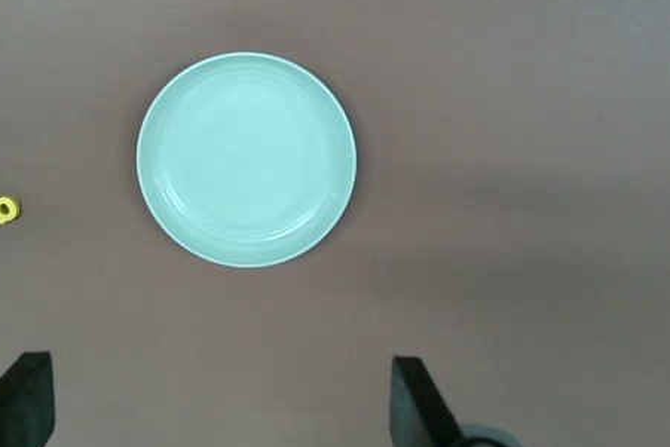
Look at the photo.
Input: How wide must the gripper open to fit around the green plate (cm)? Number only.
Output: 19.9
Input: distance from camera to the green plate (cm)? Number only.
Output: 54.0
